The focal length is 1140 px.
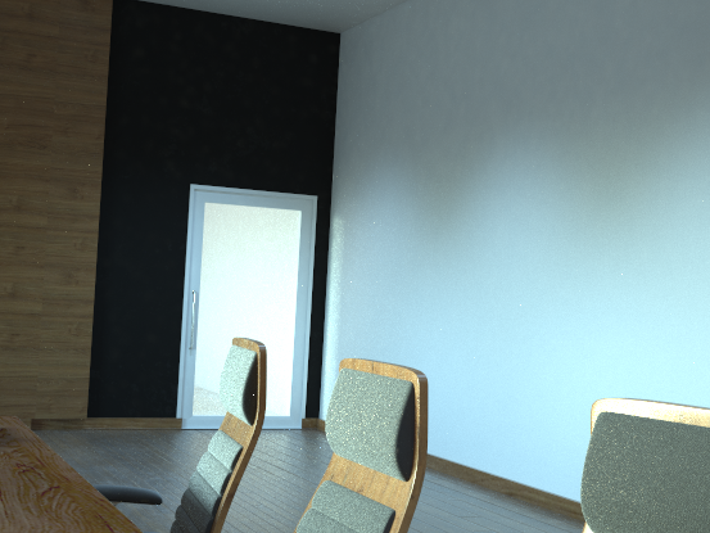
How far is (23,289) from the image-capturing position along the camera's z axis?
9.51 m

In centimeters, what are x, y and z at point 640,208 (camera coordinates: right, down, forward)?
(161, -33, 635)

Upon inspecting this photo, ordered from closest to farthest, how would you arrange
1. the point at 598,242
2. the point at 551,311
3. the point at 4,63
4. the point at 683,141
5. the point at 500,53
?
the point at 683,141, the point at 598,242, the point at 551,311, the point at 500,53, the point at 4,63

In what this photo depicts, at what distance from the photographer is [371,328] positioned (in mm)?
9665

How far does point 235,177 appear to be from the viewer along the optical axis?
10.3m

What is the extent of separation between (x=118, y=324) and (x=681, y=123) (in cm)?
555

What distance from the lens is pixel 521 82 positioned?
7.63 m

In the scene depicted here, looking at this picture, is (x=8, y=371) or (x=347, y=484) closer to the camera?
(x=347, y=484)

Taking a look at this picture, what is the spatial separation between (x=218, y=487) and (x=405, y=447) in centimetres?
89

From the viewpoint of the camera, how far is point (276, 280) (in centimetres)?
1051

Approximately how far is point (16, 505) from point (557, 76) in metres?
5.56

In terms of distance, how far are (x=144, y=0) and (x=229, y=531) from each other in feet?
18.3

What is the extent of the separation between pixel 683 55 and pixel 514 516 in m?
2.82

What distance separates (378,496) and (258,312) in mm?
8301

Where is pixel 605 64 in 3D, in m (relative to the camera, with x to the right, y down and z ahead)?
(1.50, -1.21, 6.75)

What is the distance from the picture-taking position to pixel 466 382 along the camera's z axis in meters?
8.08

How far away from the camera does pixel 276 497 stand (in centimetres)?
697

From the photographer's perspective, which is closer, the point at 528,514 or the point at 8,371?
the point at 528,514

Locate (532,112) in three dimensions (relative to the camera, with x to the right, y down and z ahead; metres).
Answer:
(1.18, -1.02, 7.49)

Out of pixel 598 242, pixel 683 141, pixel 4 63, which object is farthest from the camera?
pixel 4 63

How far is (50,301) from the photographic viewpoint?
31.5 feet

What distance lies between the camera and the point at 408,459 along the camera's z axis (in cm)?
209

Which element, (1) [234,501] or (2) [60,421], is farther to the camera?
(2) [60,421]
